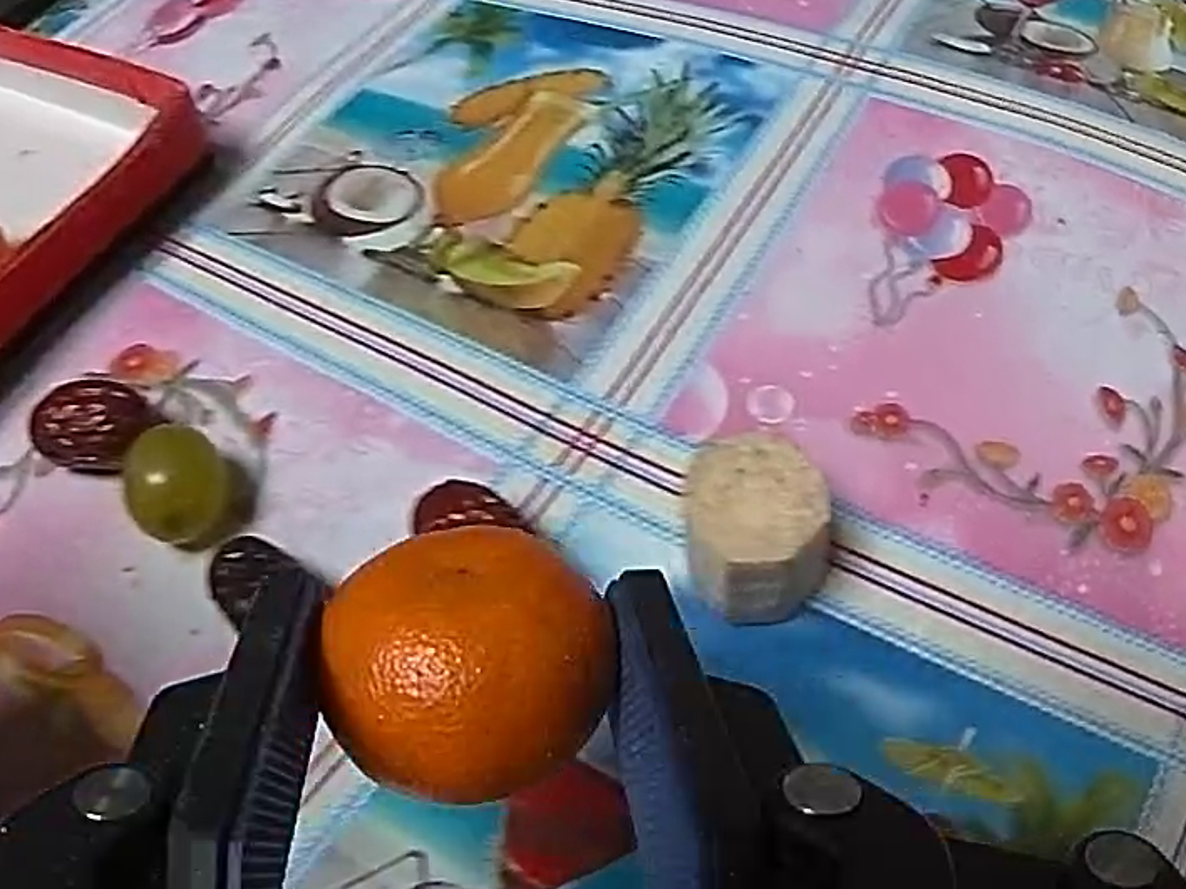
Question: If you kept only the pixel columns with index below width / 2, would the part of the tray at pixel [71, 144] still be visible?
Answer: yes

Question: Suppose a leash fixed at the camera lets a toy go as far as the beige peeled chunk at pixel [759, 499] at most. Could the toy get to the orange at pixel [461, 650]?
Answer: yes

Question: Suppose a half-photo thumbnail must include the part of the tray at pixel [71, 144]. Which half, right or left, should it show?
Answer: left

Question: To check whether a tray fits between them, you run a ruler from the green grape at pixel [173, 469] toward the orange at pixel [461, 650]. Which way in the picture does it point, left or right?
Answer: right

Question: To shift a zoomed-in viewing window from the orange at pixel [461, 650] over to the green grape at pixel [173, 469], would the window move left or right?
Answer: left

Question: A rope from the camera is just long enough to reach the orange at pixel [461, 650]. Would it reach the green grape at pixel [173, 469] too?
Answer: no

